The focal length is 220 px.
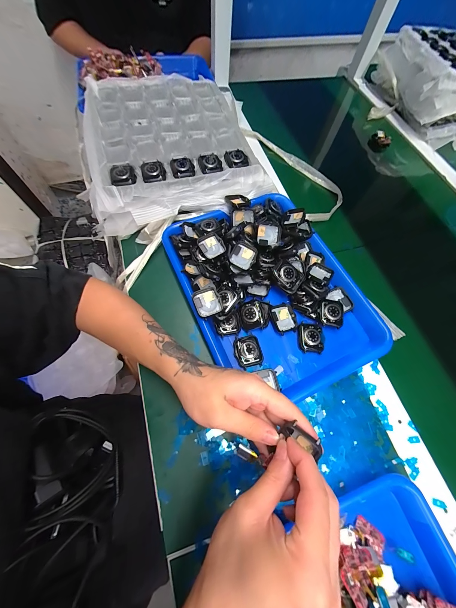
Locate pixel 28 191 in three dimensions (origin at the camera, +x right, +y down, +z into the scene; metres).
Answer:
(-0.944, -0.533, 1.055)

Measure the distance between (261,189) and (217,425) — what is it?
389 millimetres

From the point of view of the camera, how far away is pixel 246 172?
1.288 ft

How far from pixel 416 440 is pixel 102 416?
489 millimetres

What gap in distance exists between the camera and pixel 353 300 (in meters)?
0.351

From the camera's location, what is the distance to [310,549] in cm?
13.3

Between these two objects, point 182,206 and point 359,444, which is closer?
point 359,444

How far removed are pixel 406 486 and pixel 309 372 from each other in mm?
153

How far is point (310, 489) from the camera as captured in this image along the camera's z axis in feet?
0.513

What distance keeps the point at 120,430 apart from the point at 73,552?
0.512ft

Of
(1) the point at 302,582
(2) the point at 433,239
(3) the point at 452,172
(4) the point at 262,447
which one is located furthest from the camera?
(2) the point at 433,239

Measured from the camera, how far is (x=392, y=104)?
2.024 feet

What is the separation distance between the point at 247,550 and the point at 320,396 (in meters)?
0.204

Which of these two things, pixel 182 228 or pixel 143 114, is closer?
pixel 182 228

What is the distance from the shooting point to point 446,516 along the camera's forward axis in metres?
0.264

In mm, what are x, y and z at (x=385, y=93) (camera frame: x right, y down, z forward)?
(449, -601, 637)

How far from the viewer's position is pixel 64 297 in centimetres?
28.2

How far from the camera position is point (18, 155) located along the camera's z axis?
3.552 feet

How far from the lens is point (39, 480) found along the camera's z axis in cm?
28.5

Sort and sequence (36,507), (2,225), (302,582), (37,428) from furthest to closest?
(2,225), (37,428), (36,507), (302,582)

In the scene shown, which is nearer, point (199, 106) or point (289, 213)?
point (289, 213)

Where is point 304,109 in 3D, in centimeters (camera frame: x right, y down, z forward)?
(27.4, -69.6, 79.7)

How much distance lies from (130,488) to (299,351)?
347 mm
